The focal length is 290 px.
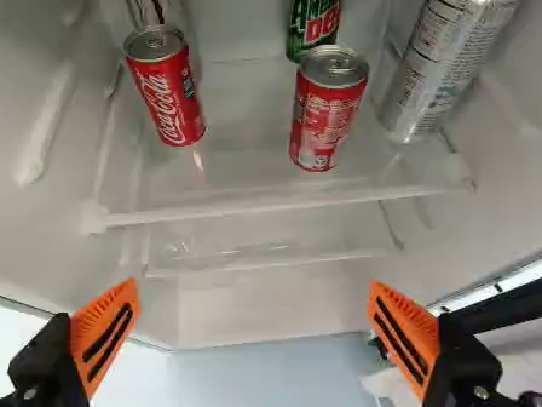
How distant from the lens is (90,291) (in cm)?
28.0

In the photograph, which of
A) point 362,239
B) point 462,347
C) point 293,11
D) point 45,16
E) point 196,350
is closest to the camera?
point 462,347

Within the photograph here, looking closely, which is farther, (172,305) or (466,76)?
(172,305)

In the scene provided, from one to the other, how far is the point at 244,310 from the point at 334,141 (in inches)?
17.48

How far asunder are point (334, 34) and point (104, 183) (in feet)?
1.10

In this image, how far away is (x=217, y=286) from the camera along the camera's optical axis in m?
0.62

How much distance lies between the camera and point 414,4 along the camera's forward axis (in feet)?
1.21

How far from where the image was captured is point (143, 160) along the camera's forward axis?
0.44m

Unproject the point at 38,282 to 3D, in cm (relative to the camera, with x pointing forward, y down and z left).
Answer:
(21.1, 6.2, 18.4)

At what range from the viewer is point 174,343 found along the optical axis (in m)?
0.54

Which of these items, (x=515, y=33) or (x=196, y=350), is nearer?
(x=515, y=33)

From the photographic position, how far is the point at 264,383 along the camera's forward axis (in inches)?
21.16

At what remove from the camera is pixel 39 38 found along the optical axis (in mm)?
244

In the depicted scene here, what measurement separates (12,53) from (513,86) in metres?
0.40

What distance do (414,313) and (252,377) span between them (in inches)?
19.86

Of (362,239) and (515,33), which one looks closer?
(515,33)

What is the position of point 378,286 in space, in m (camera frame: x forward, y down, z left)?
(0.174, 0.050, -0.064)

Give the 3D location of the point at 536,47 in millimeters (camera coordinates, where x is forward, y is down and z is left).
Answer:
(230, -116, -199)

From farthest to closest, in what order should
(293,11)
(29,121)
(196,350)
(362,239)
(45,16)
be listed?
(196,350) → (362,239) → (293,11) → (45,16) → (29,121)

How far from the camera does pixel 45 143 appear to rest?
232 millimetres

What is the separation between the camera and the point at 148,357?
1.811ft

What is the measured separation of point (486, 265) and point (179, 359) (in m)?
0.54

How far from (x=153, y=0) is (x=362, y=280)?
565mm
